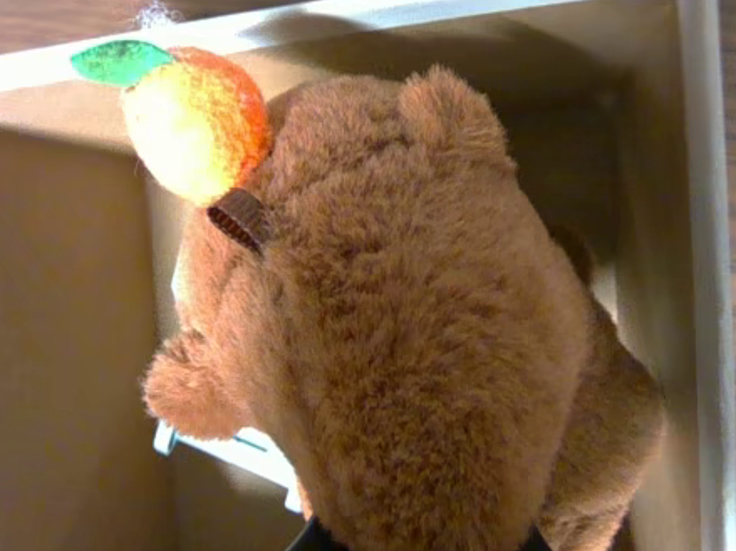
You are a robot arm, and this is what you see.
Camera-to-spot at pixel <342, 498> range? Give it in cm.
Somewhere near 6.7 centimetres.

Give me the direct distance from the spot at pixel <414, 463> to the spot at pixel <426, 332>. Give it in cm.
My estimate is 1.6 centimetres.

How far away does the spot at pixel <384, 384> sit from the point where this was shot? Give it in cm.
7.0 centimetres, roughly.

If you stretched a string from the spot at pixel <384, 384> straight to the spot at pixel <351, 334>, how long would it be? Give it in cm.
I get 0.8 centimetres.

